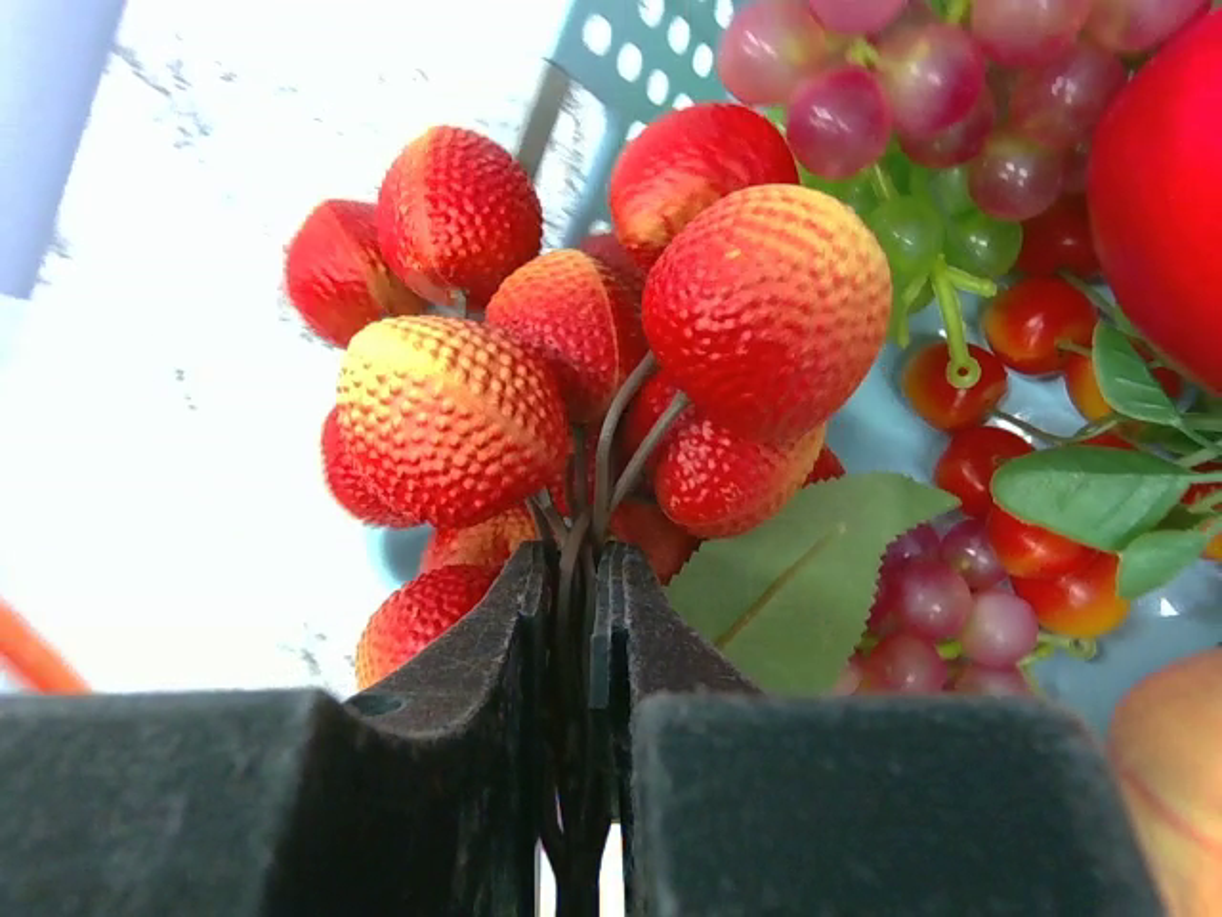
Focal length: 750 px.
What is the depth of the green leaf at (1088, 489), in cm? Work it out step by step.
True size ≈ 1.9 cm
Opposite edges: (1069, 538), (1105, 448)
Size in pixels = sqrt((1105 - 1069)^2 + (538 - 448)^2) = 97 px
Distance from the camera = focal length * true size / size in pixels = 750 * 1.9 / 97 = 14.7 cm
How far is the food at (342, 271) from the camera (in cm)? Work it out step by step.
True size ≈ 2.2 cm
Opposite edges: (290, 300), (379, 252)
Size in pixels = sqrt((379 - 290)^2 + (300 - 252)^2) = 101 px
Distance from the camera = focal length * true size / size in pixels = 750 * 2.2 / 101 = 16.3 cm
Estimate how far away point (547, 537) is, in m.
0.138
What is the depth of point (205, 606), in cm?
38.7
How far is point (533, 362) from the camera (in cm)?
12.4
